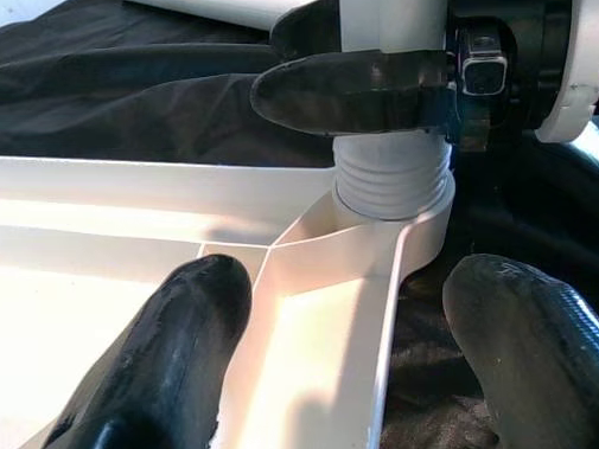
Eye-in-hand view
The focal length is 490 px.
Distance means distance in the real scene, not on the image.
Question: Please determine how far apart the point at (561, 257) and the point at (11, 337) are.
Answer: Roughly 25.4 cm

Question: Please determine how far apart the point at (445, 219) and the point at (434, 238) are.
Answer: Roughly 1.0 cm

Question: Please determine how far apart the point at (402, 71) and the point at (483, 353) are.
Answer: Roughly 9.3 cm

